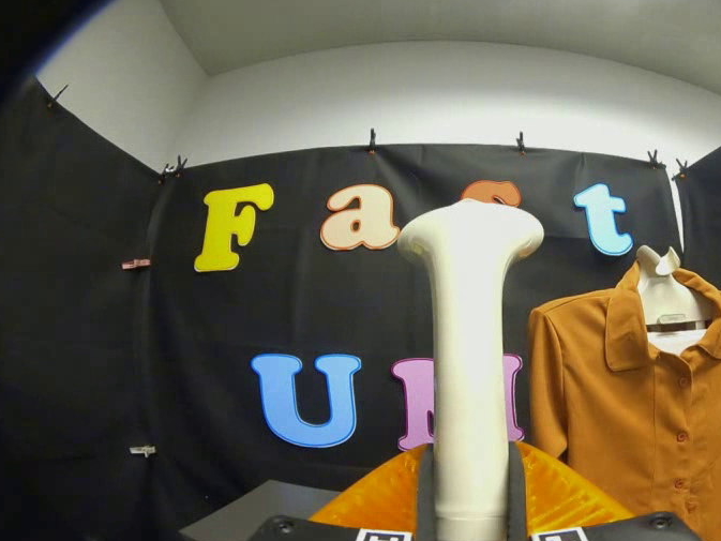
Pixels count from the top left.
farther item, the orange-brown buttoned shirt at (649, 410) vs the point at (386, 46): The point at (386, 46).
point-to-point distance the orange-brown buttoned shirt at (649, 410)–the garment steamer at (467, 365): 15 inches.
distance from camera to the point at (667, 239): 34 inches.
